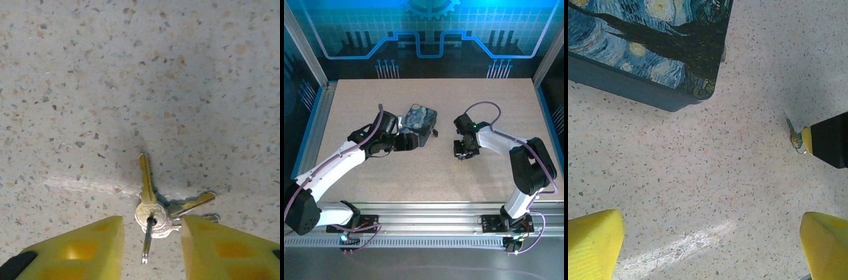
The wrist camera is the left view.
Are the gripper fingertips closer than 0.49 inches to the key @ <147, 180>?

no

